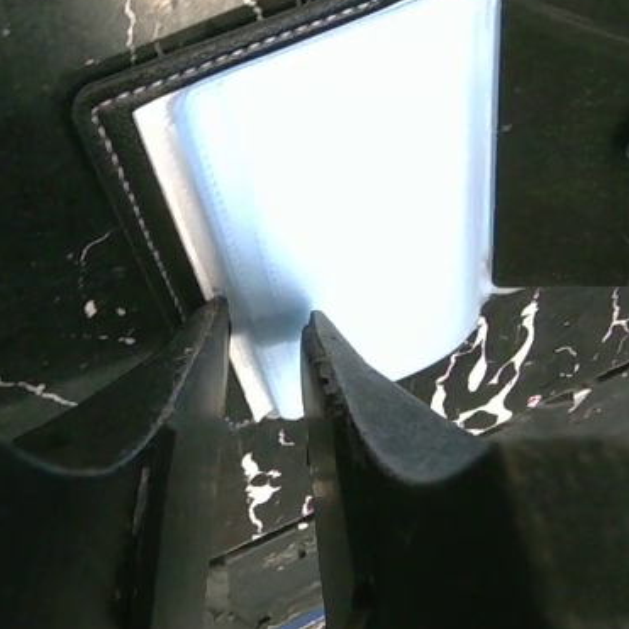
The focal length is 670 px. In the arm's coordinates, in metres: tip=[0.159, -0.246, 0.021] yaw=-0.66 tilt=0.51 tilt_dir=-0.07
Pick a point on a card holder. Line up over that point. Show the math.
Card holder: pixel (407, 295)
Going straight down, the gripper lands at: (254, 311)
Gap right in the picture ≈ 0.040 m
Gap up in the picture ≈ -0.008 m, ignoring height (the point only appears above the landing spot because of the viewpoint)
Picture right, in the arm's axes = (cos(yaw), sin(yaw)) = (cos(-0.66), sin(-0.66)) = (0.790, -0.613)
Picture up, in the arm's axes = (-sin(yaw), cos(yaw)) = (0.613, 0.790)
Move = gap right · picture right + gap up · picture up = 0.040 · (0.790, -0.613) + (-0.008) · (0.613, 0.790) = (0.027, -0.031) m
New position = tip + move = (0.159, -0.246) + (0.027, -0.031) = (0.186, -0.277) m
Distance to move = √(0.027² + (-0.031)²) = 0.041 m
Already lined up (within 0.02 m)? 0.041 ≥ 0.02, so no
